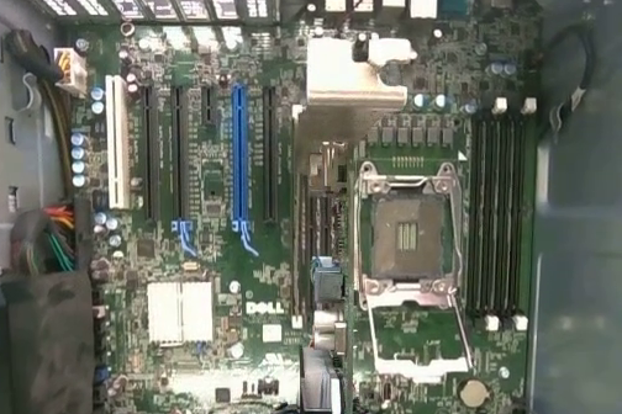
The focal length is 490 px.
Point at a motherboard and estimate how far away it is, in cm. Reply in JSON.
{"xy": [232, 264], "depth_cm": 33.9}
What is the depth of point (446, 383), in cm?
35.3
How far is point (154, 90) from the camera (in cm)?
32.6
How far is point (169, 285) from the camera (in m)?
0.335
